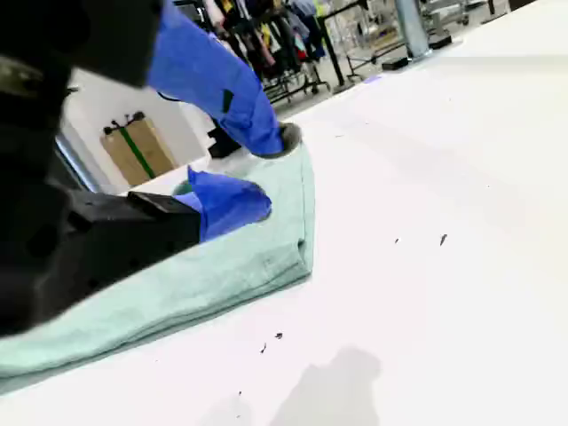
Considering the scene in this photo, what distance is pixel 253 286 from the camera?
17.4 centimetres

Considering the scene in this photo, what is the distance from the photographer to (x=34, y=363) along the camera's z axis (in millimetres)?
196
